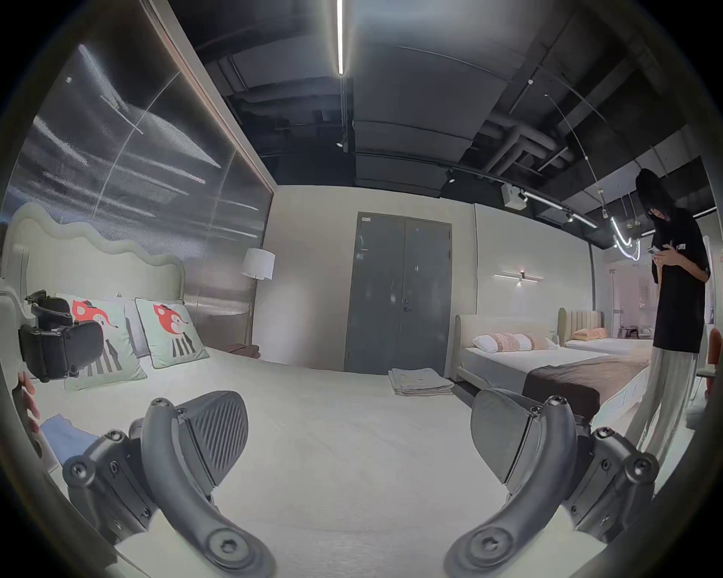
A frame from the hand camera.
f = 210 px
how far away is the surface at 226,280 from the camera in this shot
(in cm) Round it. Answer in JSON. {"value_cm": 212}
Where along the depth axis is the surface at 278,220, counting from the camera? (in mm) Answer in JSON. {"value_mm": 3009}
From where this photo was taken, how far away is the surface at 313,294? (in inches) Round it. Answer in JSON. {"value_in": 114}
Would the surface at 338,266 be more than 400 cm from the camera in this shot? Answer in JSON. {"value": false}
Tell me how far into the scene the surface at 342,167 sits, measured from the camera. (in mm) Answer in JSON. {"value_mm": 3131}
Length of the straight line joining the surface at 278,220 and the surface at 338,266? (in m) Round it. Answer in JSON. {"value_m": 1.21}
